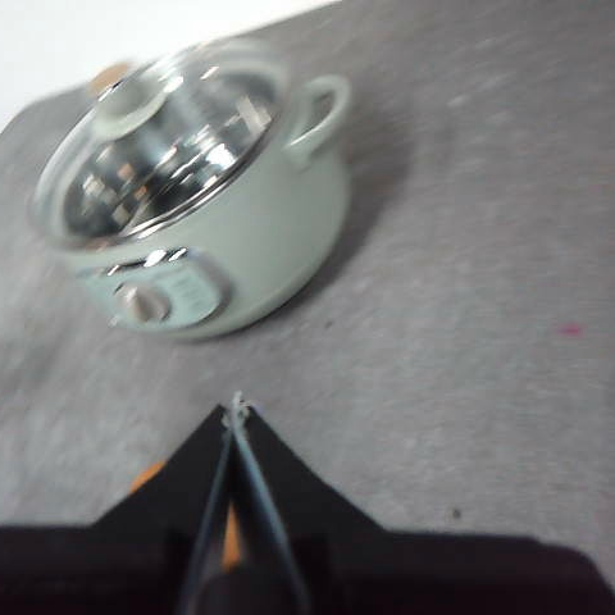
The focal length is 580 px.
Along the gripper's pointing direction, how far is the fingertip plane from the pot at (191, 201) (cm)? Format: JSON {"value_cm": 27}
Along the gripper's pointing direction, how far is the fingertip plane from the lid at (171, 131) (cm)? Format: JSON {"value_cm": 44}
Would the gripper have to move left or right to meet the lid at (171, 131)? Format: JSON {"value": "left"}
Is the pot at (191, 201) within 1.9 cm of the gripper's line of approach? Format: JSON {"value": false}
